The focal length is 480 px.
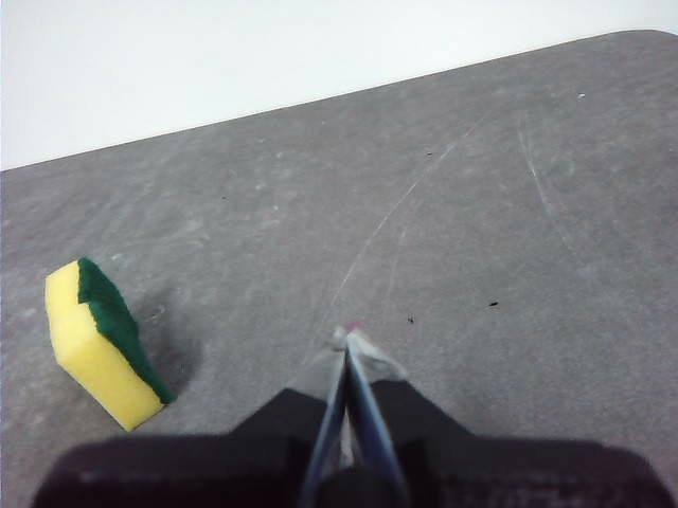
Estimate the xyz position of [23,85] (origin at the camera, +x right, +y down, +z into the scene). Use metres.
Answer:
(-0.489, -0.254, 0.722)

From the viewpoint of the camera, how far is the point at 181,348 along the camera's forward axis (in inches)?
12.96

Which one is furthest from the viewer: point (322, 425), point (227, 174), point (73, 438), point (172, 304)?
point (227, 174)

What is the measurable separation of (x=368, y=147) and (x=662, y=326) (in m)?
0.36

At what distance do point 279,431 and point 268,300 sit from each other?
0.28m

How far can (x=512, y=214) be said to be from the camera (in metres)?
0.38

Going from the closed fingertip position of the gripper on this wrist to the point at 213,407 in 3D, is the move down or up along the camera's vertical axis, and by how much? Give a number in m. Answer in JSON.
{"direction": "down", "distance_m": 0.065}

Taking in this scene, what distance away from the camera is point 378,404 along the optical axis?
0.09 m

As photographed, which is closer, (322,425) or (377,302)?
(322,425)

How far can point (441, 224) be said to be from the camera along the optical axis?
1.273 ft

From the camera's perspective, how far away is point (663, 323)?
26.2 cm

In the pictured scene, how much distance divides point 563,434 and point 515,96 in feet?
1.53

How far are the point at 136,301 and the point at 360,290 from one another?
18.7 centimetres

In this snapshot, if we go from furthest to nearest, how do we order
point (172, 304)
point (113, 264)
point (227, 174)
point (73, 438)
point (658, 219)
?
point (227, 174) → point (113, 264) → point (172, 304) → point (658, 219) → point (73, 438)

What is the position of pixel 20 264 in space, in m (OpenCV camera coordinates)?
(-0.331, 0.012, 0.486)

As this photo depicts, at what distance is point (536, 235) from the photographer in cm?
34.9

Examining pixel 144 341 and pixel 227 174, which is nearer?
pixel 144 341

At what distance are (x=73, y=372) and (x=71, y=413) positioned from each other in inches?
2.65

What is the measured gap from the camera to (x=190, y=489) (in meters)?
0.05

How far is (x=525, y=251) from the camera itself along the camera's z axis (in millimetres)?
338

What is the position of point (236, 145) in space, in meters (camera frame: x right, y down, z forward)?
(-0.151, -0.147, 0.653)

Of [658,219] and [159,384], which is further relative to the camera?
[658,219]

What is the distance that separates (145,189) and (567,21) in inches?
25.34

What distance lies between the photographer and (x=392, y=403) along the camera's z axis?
0.295ft

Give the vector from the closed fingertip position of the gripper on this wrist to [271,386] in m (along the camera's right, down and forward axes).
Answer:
(-0.045, 0.054, 0.151)

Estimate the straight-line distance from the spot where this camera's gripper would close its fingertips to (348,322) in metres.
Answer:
0.18

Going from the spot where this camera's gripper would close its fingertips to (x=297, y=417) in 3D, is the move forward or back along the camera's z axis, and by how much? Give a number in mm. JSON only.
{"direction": "back", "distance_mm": 49}
